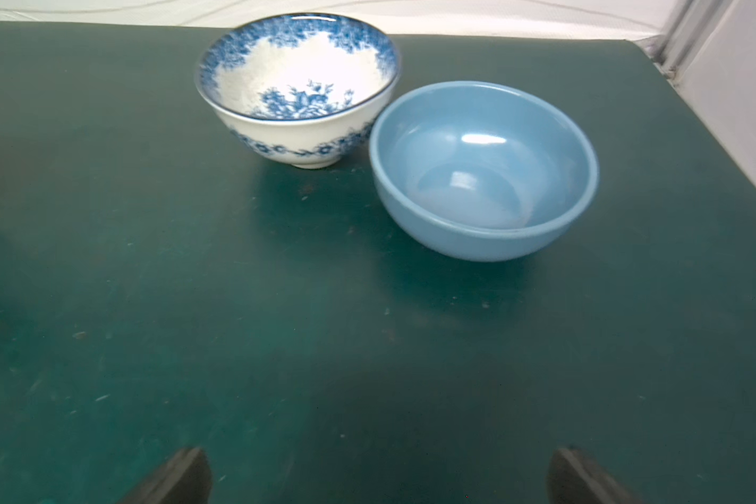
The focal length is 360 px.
**In image terms, is the blue bowl seen at (483, 176) left of the end effector? Answer yes or no.**
No.

**Would the hand remain short of the blue bowl seen at (483, 176) following a 6.9 cm forward move along its axis? Answer yes or no.**
Yes.

**Am I supposed to move up or down in my camera frame to point at the blue bowl seen at (483, 176)? Answer in a sentence.**
For pointing at the blue bowl seen at (483, 176), the required shift in the wrist image is up.

